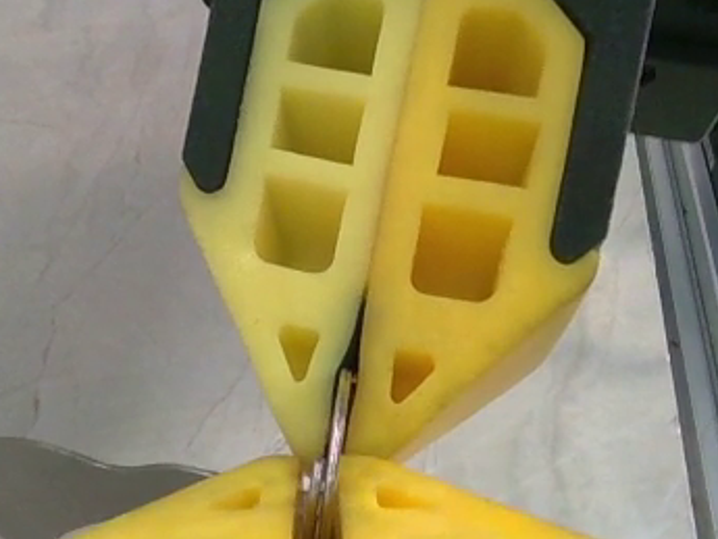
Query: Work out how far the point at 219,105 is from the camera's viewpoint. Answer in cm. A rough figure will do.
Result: Approx. 10 cm.
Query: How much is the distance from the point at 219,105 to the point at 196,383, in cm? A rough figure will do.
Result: Approx. 23 cm.
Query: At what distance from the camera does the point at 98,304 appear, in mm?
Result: Approx. 331 mm.
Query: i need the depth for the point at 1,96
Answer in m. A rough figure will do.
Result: Approx. 0.42 m.
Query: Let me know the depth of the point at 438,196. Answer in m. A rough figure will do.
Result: Approx. 0.09 m.
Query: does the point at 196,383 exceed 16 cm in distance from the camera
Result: Yes.
